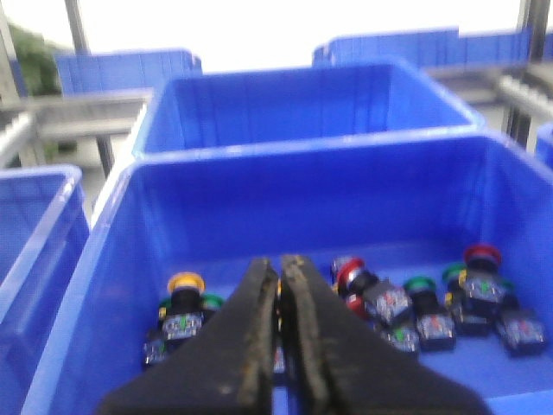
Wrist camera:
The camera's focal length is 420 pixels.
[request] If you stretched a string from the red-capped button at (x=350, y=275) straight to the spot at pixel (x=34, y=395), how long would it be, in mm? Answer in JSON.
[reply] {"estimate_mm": 305}
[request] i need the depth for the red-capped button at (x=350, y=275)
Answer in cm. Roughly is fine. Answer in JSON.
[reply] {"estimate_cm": 46}
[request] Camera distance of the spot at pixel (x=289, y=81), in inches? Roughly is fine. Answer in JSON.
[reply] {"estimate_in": 28}
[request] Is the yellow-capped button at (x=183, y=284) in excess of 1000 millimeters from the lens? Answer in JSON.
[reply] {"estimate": false}
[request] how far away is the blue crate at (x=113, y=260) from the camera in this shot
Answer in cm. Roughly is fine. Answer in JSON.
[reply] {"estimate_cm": 37}
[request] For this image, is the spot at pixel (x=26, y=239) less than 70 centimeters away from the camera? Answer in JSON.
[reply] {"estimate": true}
